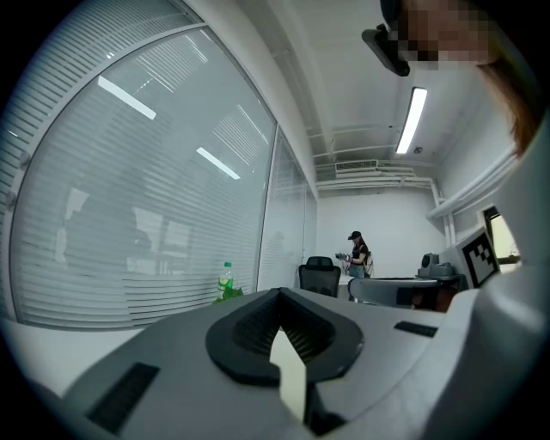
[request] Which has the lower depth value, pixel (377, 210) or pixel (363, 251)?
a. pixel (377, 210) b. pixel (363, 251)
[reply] b
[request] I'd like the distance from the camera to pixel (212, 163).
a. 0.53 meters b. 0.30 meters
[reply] a
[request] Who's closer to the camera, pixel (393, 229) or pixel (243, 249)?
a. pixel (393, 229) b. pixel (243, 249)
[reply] b
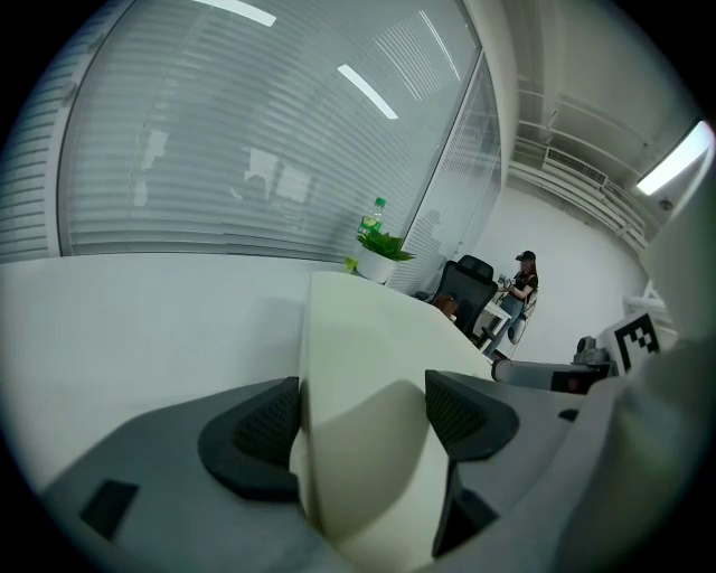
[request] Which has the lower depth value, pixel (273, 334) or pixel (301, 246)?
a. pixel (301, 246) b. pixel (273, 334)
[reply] b
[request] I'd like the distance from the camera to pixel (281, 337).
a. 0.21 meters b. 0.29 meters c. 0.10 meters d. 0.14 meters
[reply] a
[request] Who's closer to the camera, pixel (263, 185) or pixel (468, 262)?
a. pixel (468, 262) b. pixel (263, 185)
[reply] b
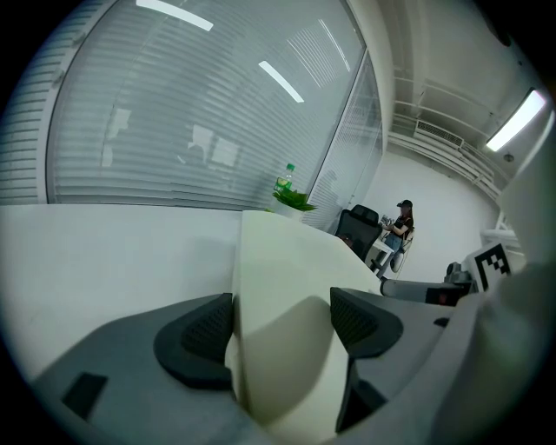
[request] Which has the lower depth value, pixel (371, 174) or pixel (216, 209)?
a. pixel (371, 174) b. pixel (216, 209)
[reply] b
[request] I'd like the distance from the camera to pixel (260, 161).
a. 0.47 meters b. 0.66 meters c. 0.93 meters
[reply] a
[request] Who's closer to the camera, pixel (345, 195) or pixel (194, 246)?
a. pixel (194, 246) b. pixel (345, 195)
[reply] a
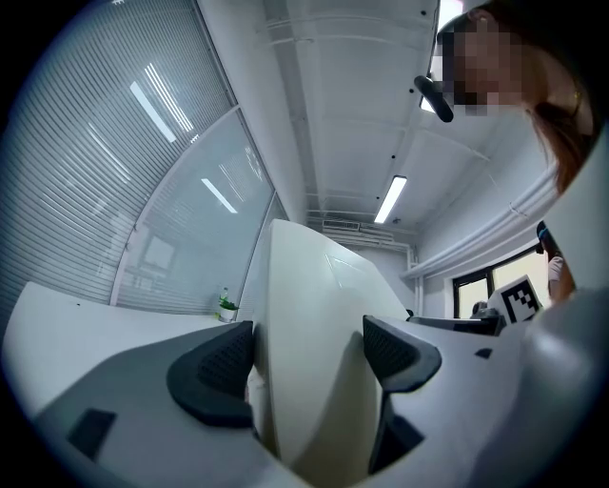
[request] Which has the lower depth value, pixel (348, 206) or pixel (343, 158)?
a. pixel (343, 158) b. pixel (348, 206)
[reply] a
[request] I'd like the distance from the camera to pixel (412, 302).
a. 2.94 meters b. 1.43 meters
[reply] a
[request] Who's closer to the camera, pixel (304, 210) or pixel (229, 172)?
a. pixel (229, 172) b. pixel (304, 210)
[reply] a
